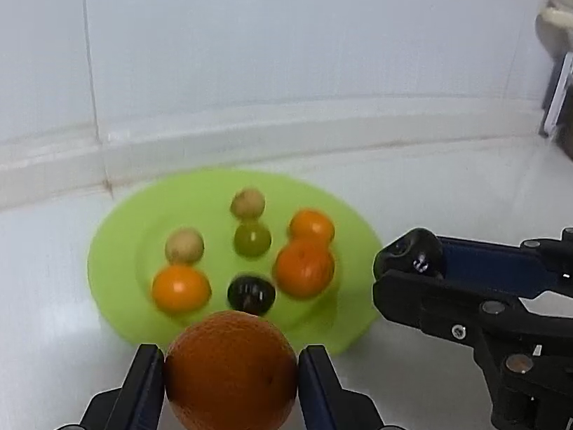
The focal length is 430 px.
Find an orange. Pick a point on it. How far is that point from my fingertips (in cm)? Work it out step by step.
Where the fingertips would meet: at (229, 359), depth ≈ 13.1 cm
Orange: at (229, 367), depth ≈ 10.7 cm
Ahead = object depth - fingertip depth = 10.7 - 13.1 = -2.4 cm
Right of the fingertips ≈ 0.0 cm
Down from the fingertips ≈ -0.4 cm
Total distance = √(ahead² + right² + down²) = √((-2.4)² + 0.0² + (-0.4)²) = 2.4 cm
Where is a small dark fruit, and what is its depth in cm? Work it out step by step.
Location: (249, 294)
Edge pixels: (229, 288), (274, 300)
Apparent size = √((274 - 229)² + (300 - 288)²) = 47 px
Actual size ≈ 3.0 cm
Depth = focal length × actual size / apparent size = 430 × 3.0 / 47 = 27.4 cm
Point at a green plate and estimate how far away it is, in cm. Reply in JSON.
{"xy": [128, 247], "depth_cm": 31.6}
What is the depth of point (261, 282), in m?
0.272
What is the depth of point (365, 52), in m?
0.424
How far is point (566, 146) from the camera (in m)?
0.553
